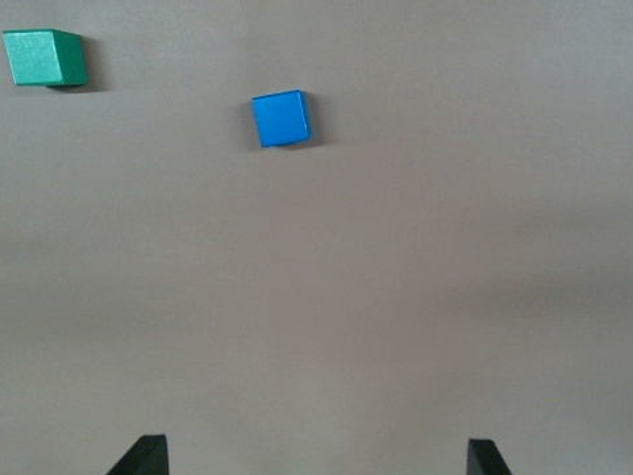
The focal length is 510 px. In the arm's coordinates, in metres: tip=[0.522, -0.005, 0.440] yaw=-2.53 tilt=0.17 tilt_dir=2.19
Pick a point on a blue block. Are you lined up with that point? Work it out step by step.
Blue block: pixel (282, 119)
Going straight down, the gripper lands at: (343, 206)
Offset right in the picture ~ -0.060 m
Offset up in the picture ~ 0.099 m
Picture right, in the arm's axes = (cos(yaw), sin(yaw)) = (cos(-2.53), sin(-2.53)) = (-0.819, -0.574)
Picture up, in the arm's axes = (-sin(yaw), cos(yaw)) = (0.574, -0.819)
Move = offset right * picture right + offset up * picture up = -0.060 * (-0.819, -0.574) + 0.099 * (0.574, -0.819) = (0.106, -0.047) m
Goal = tip + move = (0.522, -0.005) + (0.106, -0.047) = (0.628, -0.052) m
Distance to move = sqrt(0.106**2 + (-0.047)**2) = 0.116 m
Lined up (within 0.02 m)? 0.116 >= 0.02, so no
